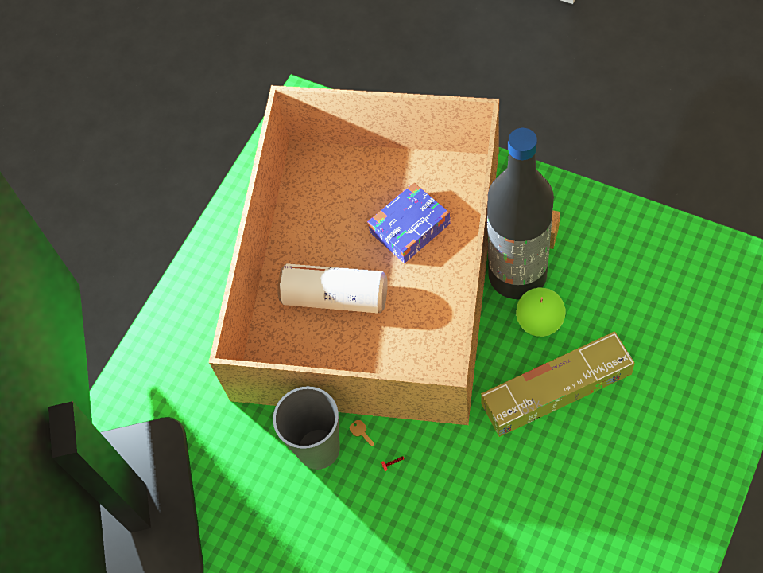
<question>the box at (409, 222), width
Answer in metres.</question>
<answer>0.09 metres</answer>
<question>Find the real distance, not the image one, between the box at (409, 222) and the key at (360, 430). Answer in metres.</question>
<answer>0.28 metres</answer>
<question>Give me the depth of the cup at (309, 426). Answer in metres.</question>
<answer>1.38 metres</answer>
<question>How far does the camera sit from the box at (409, 222) (metres)?</question>
<answer>1.48 metres</answer>
